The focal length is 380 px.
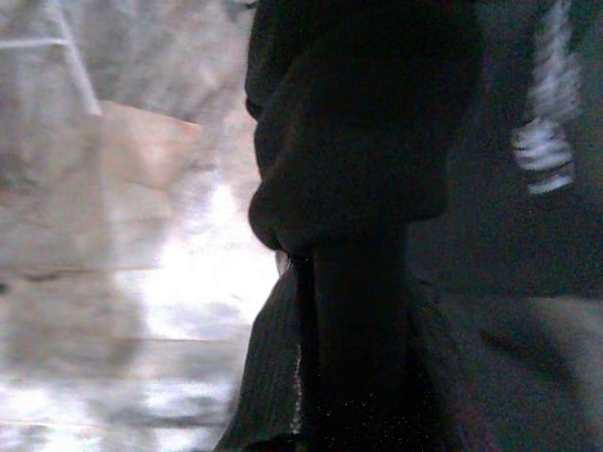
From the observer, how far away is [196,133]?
986 mm

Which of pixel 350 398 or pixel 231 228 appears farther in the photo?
pixel 231 228

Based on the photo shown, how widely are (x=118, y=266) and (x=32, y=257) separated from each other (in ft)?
0.708

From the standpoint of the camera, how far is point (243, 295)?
0.819 metres

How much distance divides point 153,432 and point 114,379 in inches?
5.44

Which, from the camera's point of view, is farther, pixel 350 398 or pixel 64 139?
pixel 64 139

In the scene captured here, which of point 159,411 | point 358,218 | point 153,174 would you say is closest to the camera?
point 358,218

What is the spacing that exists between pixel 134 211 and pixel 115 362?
0.340 m

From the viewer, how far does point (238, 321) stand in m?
0.798

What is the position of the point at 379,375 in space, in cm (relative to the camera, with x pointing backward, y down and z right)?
(-6.0, 2.4, 1.2)

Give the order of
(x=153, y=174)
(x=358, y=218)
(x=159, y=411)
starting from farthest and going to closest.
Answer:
(x=153, y=174), (x=159, y=411), (x=358, y=218)

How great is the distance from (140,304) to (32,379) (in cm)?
26.7

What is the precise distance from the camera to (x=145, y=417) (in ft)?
2.441

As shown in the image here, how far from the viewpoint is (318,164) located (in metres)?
0.062

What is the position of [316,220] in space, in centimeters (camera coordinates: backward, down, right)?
(-6.1, 0.0, 0.2)

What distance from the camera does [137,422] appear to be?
0.742 m

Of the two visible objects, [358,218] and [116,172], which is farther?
[116,172]

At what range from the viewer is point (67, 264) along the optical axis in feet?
2.877

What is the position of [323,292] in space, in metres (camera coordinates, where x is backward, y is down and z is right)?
(-0.061, 0.011, 0.003)

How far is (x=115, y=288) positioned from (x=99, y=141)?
0.405 m

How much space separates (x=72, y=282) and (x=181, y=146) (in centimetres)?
41.0

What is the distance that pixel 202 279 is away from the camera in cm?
83.9

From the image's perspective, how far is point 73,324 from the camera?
2.736ft
